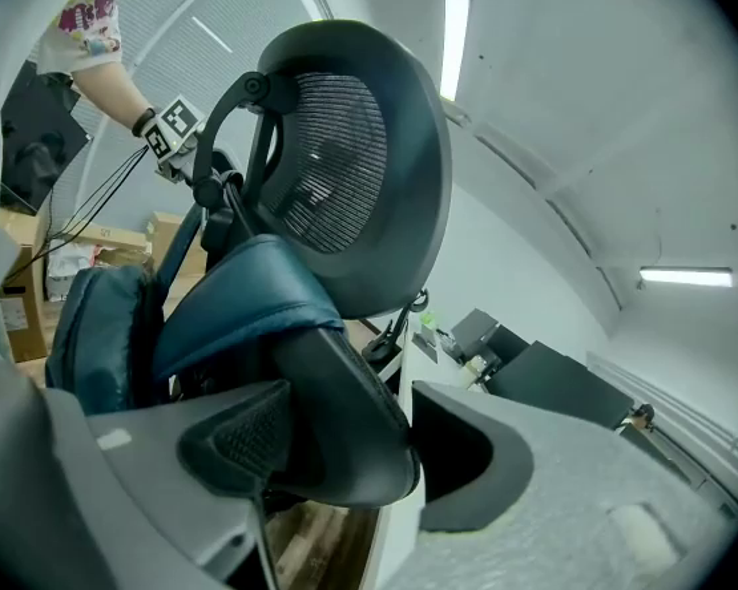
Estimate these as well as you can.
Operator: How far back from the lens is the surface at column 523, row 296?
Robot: About 7.8 feet.
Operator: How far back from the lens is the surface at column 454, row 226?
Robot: About 7.9 feet.
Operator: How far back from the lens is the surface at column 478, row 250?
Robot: About 7.9 feet.
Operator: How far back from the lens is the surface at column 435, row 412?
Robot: About 0.3 feet.
